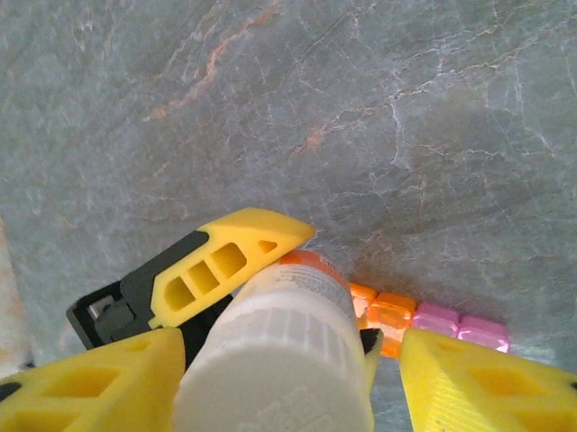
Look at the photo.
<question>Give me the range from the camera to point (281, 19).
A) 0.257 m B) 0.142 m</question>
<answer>A</answer>
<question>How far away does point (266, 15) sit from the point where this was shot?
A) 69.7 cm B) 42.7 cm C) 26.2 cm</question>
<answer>C</answer>
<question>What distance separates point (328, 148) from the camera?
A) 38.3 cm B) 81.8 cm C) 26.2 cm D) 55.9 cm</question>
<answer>C</answer>
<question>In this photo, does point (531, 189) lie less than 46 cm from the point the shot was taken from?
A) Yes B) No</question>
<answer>A</answer>
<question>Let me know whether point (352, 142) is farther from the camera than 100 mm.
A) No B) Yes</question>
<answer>B</answer>
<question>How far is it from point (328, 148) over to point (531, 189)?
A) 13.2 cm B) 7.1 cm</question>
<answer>A</answer>
